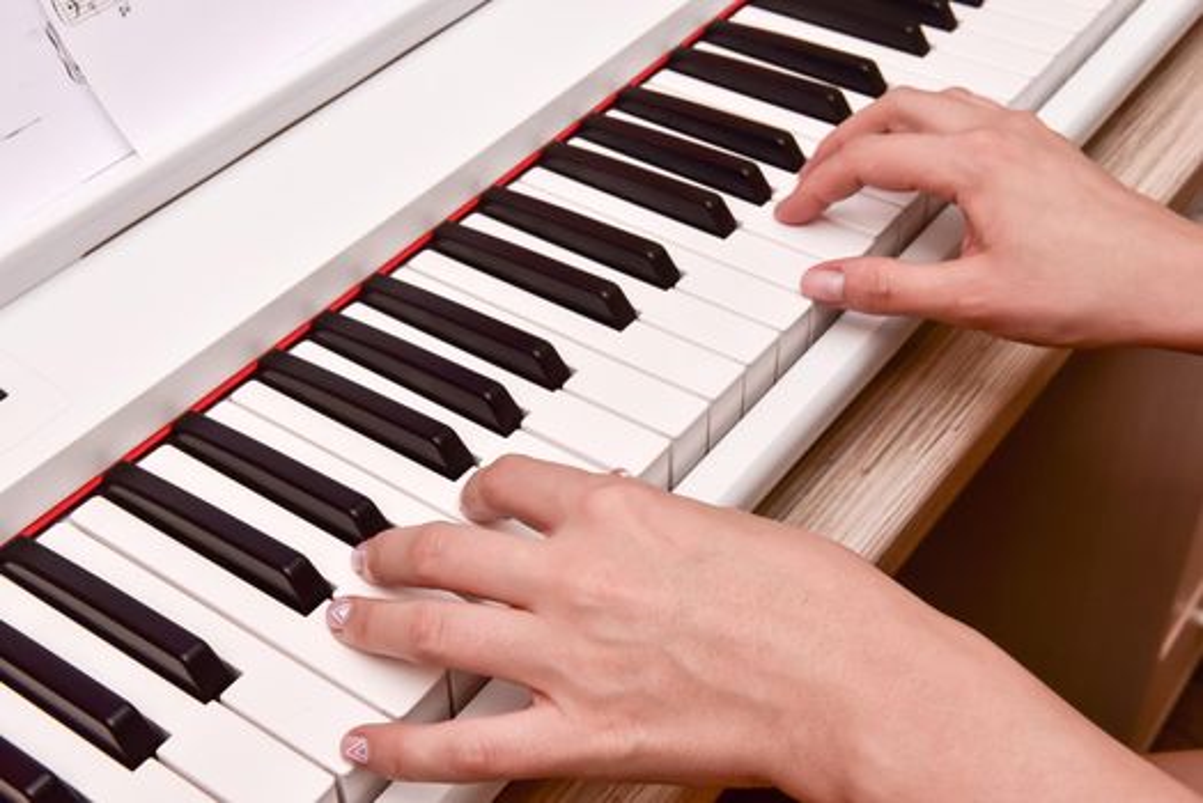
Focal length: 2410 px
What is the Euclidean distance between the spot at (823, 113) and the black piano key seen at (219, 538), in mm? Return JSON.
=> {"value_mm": 353}
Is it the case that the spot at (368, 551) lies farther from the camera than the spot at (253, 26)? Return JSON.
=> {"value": false}
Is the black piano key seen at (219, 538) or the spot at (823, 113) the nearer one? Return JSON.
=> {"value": "black piano key seen at (219, 538)"}
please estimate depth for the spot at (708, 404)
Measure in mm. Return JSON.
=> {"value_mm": 899}
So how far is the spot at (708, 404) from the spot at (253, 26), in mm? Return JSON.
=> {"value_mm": 254}
